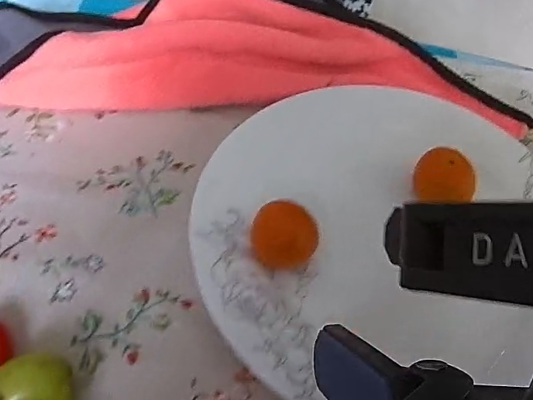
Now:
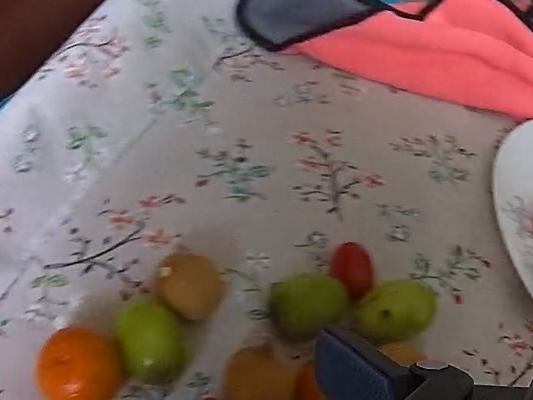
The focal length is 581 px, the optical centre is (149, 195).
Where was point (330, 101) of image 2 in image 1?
[15, 151]
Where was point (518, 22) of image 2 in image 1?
out of view
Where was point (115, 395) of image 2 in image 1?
out of view
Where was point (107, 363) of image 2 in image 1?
out of view
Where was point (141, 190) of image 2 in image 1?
out of view
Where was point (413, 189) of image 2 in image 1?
[95, 232]
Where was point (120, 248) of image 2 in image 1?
out of view
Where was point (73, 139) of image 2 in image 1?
out of view
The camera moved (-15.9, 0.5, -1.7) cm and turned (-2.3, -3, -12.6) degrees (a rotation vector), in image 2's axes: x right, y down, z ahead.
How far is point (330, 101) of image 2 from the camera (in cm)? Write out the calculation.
In image 1: (15, 151)
Lens distortion: too large to triangulate
Estimated depth ≈ 33.7 cm
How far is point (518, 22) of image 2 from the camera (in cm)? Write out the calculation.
In image 1: out of view, so can't triangulate
Estimated depth ≈ 33.6 cm
